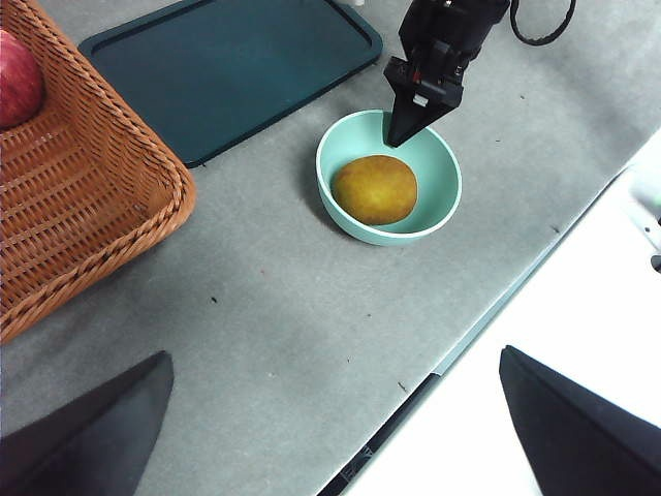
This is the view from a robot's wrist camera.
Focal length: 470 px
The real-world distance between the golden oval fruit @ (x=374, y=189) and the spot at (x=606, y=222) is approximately 25.5 centimeters.
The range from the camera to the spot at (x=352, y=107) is 46.1 centimeters.
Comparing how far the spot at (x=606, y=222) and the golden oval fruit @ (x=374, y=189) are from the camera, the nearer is the golden oval fruit @ (x=374, y=189).
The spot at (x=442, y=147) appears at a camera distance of 39.5 centimeters.
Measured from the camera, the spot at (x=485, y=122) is 48.7 centimeters away.
